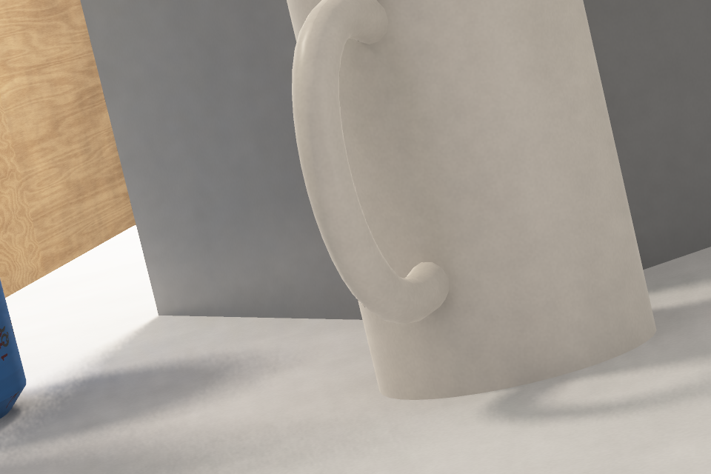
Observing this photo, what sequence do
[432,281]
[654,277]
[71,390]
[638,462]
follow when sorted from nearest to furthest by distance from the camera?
[638,462], [432,281], [654,277], [71,390]

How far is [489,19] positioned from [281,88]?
0.170 meters

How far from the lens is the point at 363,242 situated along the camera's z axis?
1.569ft

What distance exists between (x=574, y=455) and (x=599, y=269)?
90 mm

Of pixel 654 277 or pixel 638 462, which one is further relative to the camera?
pixel 654 277

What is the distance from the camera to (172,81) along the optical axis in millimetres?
719

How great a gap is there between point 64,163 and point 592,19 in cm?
221.0

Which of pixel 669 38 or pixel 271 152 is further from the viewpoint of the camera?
pixel 271 152

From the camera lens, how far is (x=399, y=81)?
0.502m

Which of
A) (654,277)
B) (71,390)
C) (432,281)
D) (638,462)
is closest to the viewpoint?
(638,462)

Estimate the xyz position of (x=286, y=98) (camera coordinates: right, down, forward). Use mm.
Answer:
(-20, -40, 660)

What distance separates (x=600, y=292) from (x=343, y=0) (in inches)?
3.49

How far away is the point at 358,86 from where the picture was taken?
508 millimetres

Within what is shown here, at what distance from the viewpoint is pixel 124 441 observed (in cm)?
55.5

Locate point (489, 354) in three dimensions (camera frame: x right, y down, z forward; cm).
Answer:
(3.0, 2.6, 50.7)

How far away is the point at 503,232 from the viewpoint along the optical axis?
0.504 meters

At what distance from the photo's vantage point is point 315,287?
0.676m

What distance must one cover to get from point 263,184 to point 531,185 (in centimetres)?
19.4

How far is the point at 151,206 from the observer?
0.756 m

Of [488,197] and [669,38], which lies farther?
[669,38]

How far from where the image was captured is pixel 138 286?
0.869 meters

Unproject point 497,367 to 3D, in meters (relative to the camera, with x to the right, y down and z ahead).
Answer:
(0.032, 0.029, 0.508)

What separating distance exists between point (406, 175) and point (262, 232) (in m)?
0.193
